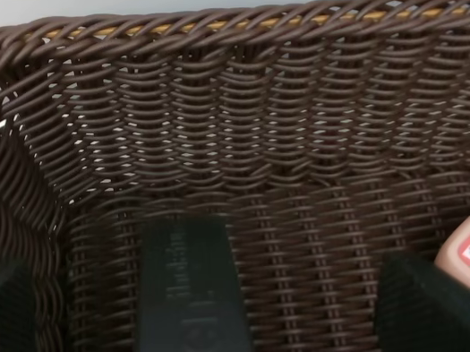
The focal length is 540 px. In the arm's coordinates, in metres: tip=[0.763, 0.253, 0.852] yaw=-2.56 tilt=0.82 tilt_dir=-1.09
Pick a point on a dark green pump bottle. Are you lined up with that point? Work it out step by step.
Dark green pump bottle: pixel (185, 285)
Going straight down, the gripper lands at: (182, 299)
Error right in the picture ≈ 0.002 m
Error up in the picture ≈ 0.005 m
Picture right, in the arm's axes = (cos(yaw), sin(yaw)) = (cos(-2.56), sin(-2.56)) = (-0.836, -0.549)
Picture up, in the arm's axes = (-sin(yaw), cos(yaw)) = (0.549, -0.836)
Move = error right × picture right + error up × picture up = 0.002 × (-0.836, -0.549) + 0.005 × (0.549, -0.836) = (0.001, -0.005) m
Target = tip + move = (0.763, 0.253) + (0.001, -0.005) = (0.764, 0.248) m
Distance to move = √(0.001² + (-0.005)²) = 0.005 m
Lined up (within 0.02 m)? 0.005 < 0.02, so yes
